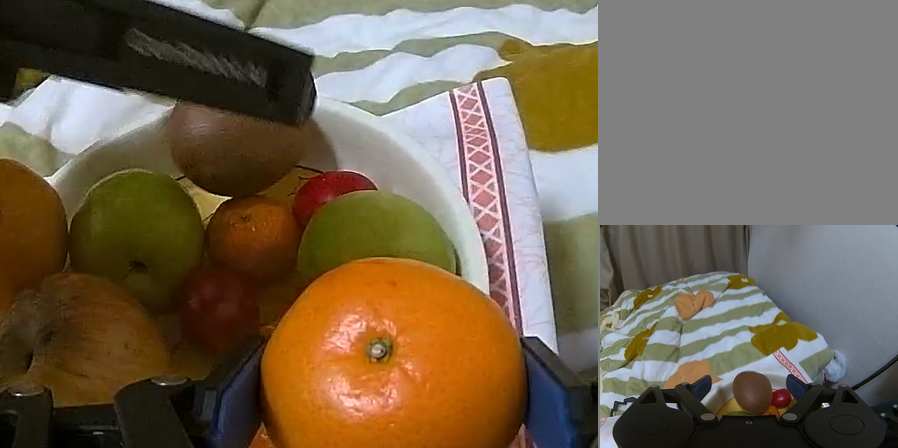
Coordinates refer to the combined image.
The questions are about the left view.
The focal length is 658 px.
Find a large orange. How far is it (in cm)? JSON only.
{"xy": [393, 383], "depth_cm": 10.6}
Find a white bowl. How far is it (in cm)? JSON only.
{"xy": [380, 133], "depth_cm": 26.0}
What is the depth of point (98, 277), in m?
0.20
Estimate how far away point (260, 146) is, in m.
0.24
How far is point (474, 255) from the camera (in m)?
0.22
